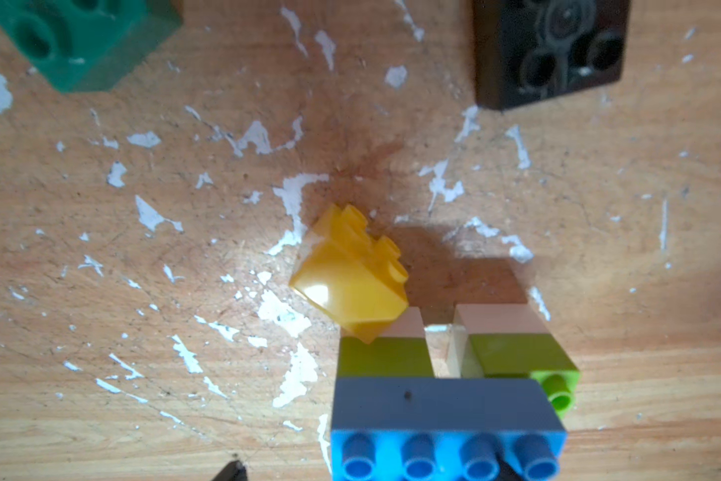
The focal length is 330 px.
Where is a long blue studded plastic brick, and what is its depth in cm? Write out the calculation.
Pixel: (419, 432)
Opposite edges: (331, 447), (561, 449)
Span in the image = sqrt((561 - 331)^2 + (449 - 447)^2) = 230 px
True span ≈ 6.3 cm
Distance from the camera = focal length * true span / span in the image = 330 * 6.3 / 230 = 9.0 cm
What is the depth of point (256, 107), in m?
0.10
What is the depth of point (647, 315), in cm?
14.7
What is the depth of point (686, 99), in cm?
10.7
